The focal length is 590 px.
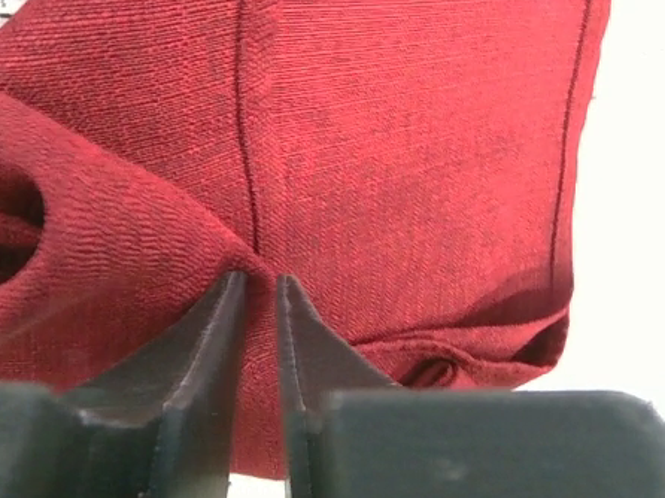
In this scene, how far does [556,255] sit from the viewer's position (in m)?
0.264

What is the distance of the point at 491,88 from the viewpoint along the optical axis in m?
0.200

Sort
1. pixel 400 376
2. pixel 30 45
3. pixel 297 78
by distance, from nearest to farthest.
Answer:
pixel 30 45
pixel 297 78
pixel 400 376

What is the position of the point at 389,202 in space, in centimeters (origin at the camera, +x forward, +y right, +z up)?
(18.6, 1.8, 1.5)

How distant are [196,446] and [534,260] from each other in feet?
0.709

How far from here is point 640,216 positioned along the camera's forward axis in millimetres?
327

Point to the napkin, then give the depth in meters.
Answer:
(397, 73), 0.170 meters

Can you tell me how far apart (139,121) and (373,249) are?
9.0 centimetres

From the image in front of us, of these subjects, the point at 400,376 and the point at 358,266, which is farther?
the point at 400,376

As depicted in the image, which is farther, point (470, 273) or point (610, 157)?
point (610, 157)

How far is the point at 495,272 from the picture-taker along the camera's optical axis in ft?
0.784

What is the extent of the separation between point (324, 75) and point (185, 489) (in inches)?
4.60

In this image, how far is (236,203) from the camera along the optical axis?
146 mm

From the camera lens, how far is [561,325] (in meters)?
0.273

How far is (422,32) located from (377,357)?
0.347ft

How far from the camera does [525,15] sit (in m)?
0.198

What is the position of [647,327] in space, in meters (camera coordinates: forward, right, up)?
(0.398, 0.203, -0.050)

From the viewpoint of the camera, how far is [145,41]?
117 millimetres
